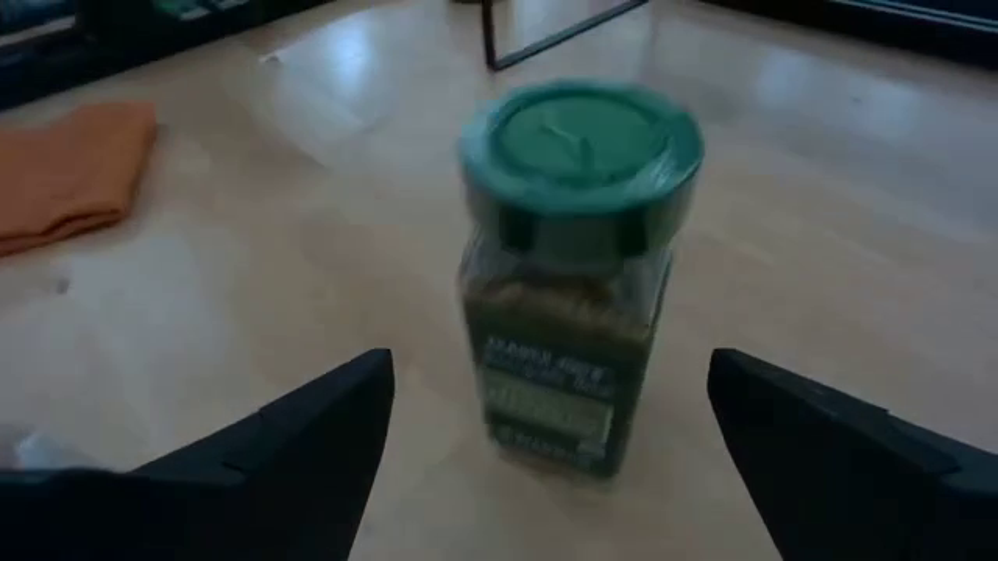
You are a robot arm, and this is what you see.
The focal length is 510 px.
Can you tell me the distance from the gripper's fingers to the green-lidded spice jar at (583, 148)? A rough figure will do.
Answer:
5 cm
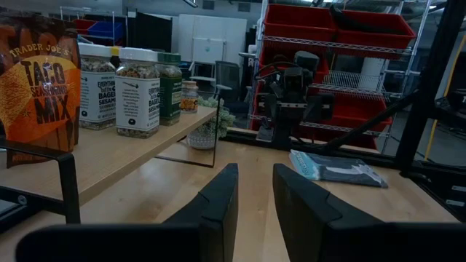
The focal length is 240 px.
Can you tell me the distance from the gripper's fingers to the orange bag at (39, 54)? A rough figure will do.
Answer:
21 cm
